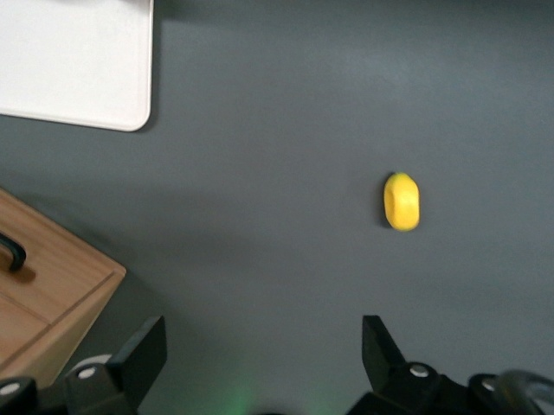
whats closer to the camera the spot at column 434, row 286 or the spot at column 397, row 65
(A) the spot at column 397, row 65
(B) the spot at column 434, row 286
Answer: (A)
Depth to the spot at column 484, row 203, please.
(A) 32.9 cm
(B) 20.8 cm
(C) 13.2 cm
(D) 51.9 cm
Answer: (D)
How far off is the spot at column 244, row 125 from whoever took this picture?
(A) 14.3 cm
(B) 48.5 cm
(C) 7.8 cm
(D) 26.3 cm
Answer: (B)
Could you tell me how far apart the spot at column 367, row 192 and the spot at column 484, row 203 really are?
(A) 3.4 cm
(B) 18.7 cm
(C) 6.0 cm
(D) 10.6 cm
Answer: (B)
